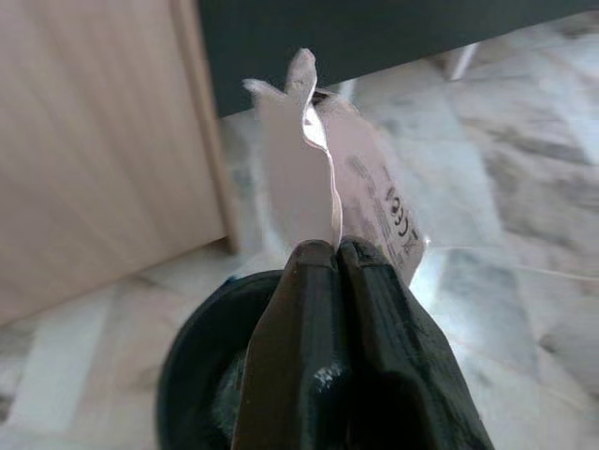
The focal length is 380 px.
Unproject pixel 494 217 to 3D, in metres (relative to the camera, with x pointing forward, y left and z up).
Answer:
(0.909, -0.456, 0.014)

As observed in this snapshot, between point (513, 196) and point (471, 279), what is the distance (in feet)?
0.864

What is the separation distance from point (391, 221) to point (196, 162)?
410 mm

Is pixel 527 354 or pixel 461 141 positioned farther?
pixel 461 141

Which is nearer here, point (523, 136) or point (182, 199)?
point (182, 199)

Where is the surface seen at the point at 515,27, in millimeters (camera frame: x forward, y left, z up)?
(890, -493, 453)

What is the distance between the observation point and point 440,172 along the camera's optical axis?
0.958m

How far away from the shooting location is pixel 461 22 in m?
0.809

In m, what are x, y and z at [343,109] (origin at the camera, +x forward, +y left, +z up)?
(0.151, -0.016, 0.045)

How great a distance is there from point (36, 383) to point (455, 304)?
812 millimetres

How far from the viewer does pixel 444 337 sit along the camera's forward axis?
6.6 cm

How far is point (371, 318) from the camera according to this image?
64 mm

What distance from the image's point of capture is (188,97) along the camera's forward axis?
417 millimetres

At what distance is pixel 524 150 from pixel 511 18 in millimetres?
330

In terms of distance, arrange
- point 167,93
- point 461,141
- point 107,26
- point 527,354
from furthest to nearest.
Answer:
point 461,141
point 527,354
point 167,93
point 107,26

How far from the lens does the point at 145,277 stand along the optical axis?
822 millimetres

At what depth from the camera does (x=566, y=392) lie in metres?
0.762

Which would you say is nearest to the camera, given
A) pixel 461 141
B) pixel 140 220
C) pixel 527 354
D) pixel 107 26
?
pixel 107 26

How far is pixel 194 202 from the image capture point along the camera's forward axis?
573 millimetres

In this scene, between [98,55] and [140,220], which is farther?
[140,220]

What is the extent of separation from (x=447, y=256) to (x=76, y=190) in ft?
2.379

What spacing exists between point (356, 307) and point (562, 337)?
0.937 m

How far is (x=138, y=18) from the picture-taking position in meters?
0.327
